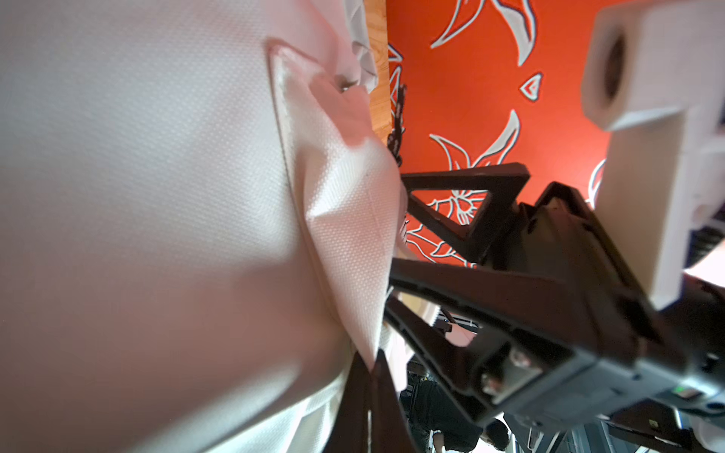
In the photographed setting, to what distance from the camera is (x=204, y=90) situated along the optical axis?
58 mm

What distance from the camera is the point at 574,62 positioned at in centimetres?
43.9

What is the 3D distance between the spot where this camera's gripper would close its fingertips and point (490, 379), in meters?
0.050

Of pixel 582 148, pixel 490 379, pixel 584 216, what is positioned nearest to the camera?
pixel 490 379

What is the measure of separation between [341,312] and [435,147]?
1.844 feet

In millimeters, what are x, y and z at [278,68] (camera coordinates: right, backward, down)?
(-25, -70, -39)

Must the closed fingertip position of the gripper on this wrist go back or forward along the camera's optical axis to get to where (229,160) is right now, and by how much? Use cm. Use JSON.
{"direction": "back", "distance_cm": 3.1}

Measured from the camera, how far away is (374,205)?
0.284ft

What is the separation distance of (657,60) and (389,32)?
550mm

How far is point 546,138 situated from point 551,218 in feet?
1.638

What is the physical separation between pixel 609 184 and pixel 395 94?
1.708 ft

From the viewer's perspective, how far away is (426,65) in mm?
522

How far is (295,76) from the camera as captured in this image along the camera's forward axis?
7.4cm

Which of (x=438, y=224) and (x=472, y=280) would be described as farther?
(x=438, y=224)

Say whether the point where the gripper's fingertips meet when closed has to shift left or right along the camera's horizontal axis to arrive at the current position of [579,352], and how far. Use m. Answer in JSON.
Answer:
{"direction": "right", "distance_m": 0.062}

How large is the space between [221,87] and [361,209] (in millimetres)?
48

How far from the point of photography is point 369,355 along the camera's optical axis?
83mm

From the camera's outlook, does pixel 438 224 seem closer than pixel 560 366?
No

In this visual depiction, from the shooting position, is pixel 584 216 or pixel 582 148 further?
pixel 582 148

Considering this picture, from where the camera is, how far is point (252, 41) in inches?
2.59

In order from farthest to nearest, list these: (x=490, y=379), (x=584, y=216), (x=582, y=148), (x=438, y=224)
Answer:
1. (x=582, y=148)
2. (x=438, y=224)
3. (x=584, y=216)
4. (x=490, y=379)

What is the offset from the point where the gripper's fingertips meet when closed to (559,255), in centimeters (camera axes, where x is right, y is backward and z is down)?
(7.5, -0.4, -3.7)

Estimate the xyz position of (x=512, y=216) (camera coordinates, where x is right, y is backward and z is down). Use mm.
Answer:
(87, -155, -1)

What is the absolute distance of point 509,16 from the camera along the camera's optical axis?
17.38 inches

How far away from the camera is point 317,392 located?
9.1 cm

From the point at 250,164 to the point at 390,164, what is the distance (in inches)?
1.85

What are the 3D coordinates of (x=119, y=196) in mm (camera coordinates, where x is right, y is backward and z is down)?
(-49, -50, -4)
